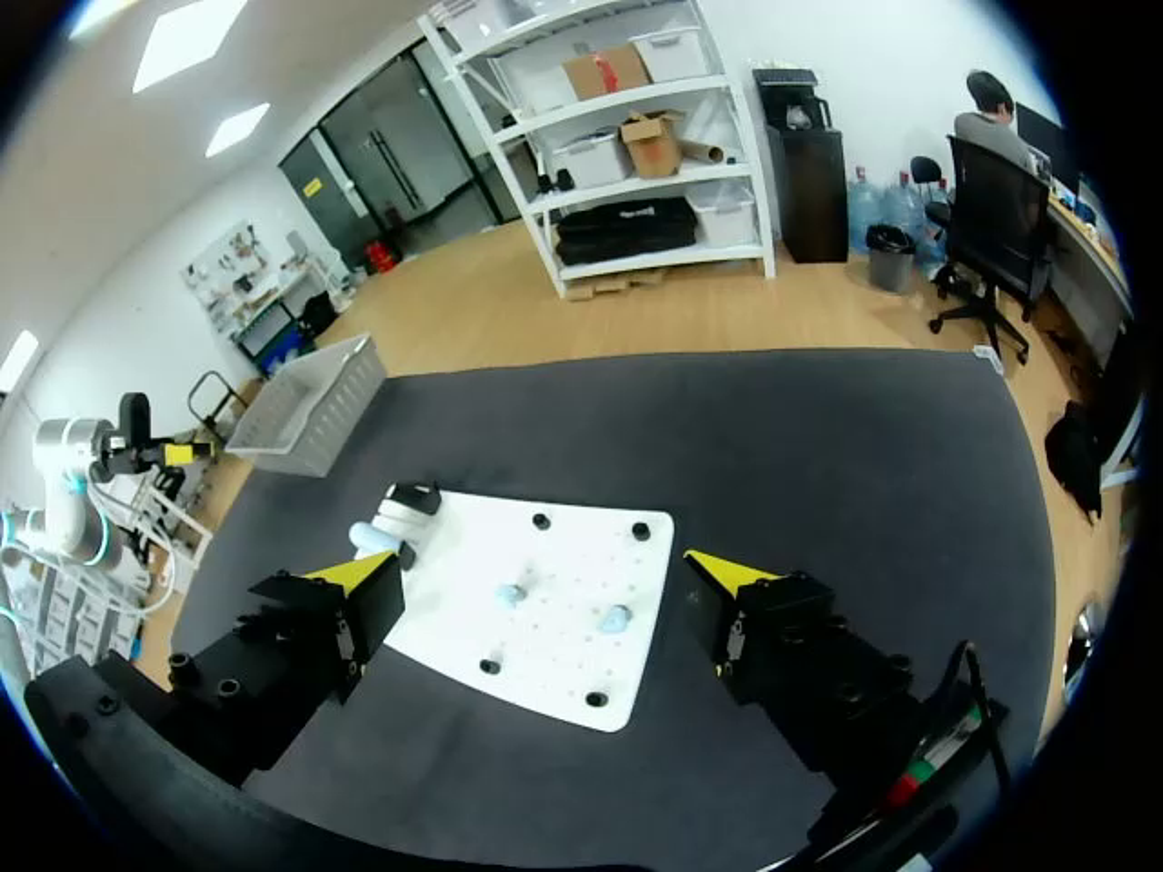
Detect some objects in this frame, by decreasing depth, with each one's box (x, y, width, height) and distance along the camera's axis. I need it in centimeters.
- black bag: [556, 198, 140, 67], 176.7 cm
- white metal shelf: [560, 242, 205, 40], 162.7 cm
- white storage bin: [685, 182, 73, 65], 144.8 cm
- white storage bin: [552, 127, 80, 62], 137.8 cm
- white metal shelf: [529, 160, 221, 53], 130.5 cm
- cardboard box: [621, 111, 60, 67], 123.7 cm
- black cabinet: [767, 125, 82, 138], 121.4 cm
- white plastic basket: [225, 334, 160, 144], 64.2 cm
- white board: [385, 492, 289, 240], 25.3 cm

